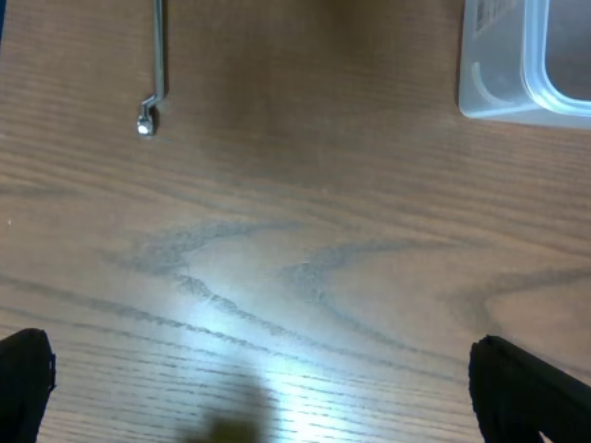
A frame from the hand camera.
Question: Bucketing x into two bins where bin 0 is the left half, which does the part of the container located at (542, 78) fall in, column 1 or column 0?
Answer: Column 1

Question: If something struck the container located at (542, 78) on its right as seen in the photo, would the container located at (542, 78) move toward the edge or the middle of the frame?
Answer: The middle

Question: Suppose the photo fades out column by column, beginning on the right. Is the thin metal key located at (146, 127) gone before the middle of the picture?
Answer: No

